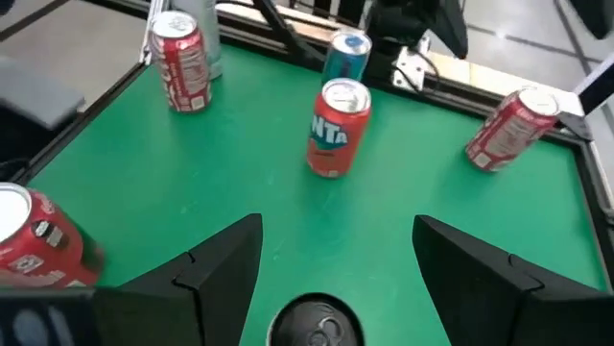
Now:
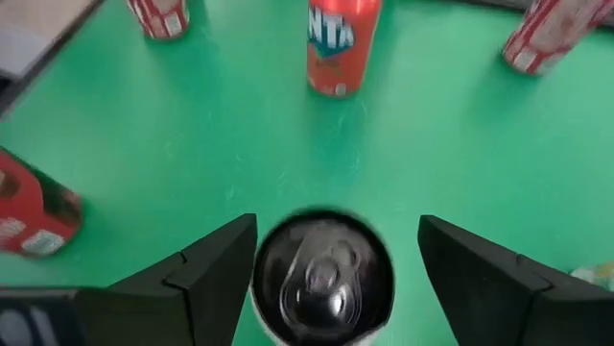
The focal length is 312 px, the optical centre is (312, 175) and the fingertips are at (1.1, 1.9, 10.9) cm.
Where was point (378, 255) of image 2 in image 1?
[355, 331]
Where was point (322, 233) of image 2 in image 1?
[316, 310]
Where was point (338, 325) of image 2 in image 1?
out of view
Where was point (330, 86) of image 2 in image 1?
[325, 170]
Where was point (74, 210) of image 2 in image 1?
[98, 260]
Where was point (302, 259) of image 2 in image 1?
[302, 332]
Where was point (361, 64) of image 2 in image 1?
[351, 158]
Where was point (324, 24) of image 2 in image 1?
[325, 127]
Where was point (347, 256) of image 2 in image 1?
[334, 329]
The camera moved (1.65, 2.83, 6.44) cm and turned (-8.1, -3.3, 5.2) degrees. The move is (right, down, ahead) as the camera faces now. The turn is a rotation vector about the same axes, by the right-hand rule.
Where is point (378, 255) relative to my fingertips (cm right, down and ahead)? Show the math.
In image 1: (355, 331)
Lens distortion: small
With the camera's turn undone = (355, 331) rotated by (8.1, 3.3, -5.2) degrees = (382, 276)
Shift in y = 276 − 255 = 21 px
Pixels from centre = 276 − 175 = 101 px
Depth = (focal length × move down − pixels from centre × move ahead) ÷ shift = (312 × 2.83 − 101 × 6.44) ÷ 21 = (882.96 − 650.44) ÷ 21 = 232.52 ÷ 21 = 11.1 cm
Right of the camera = (x − centre x) × depth ÷ focal length = (378 − 312) × 11.1 ÷ 312 = 2.3 cm
Down from the camera = (y − centre y) × depth ÷ focal length = (255 − 175) × 11.1 ÷ 312 = 2.8 cm
From the fingertips = (right, down, depth) − fingertips = (2.3, 2.8, 11.1) − (1.1, 1.9, 10.9) = (1.2, 0.9, 0.2) cm
Would the fingertips close on that exact spot? yes
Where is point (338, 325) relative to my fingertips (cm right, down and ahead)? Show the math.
In image 1: out of view, so can't triangulate
Depth by eye ≈ 10.4 cm
Right of the camera = (x − centre x) × depth ÷ focal length = (338 − 312) × 10.4 ÷ 312 = 0.9 cm
Down from the camera = (y − centre y) × depth ÷ focal length = (325 − 175) × 10.4 ÷ 312 = 5.0 cm
From the fingertips = (right, down, depth) − fingertips = (0.9, 5.0, 10.4) − (1.1, 1.9, 10.9) = (-0.2, 3.1, -0.5) cm
Would the fingertips close on that exact spot? no
